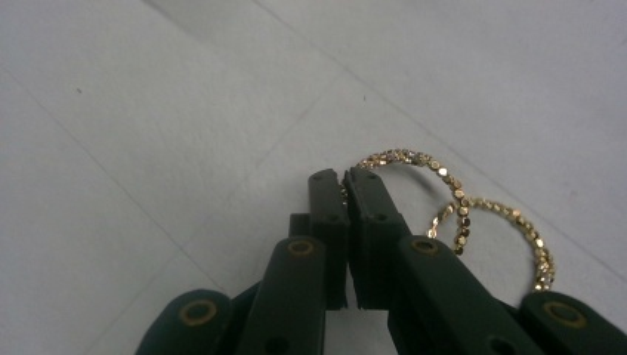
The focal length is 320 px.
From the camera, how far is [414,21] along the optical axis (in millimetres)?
127

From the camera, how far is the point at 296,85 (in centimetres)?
12.5

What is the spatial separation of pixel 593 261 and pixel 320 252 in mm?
99

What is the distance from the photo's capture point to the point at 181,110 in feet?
0.417

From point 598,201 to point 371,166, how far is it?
7.7cm

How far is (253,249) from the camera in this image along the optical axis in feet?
0.376

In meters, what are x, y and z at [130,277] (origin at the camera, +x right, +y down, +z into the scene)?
(-0.067, 0.037, 0.117)

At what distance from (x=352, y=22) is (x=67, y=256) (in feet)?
0.468

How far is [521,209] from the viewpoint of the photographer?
0.110 meters

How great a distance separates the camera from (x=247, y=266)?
114 mm

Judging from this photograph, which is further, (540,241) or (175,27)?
(175,27)

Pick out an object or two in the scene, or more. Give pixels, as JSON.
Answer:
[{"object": "gold bead chain", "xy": [457, 215]}]

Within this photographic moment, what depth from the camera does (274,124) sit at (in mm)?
123

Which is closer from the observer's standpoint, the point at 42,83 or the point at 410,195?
the point at 410,195

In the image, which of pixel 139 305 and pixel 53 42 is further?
pixel 53 42

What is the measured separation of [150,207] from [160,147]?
2.4 cm

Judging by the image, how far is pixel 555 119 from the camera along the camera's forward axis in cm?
11.5

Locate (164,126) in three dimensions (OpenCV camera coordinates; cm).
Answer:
(-5.8, -2.0, 12.6)
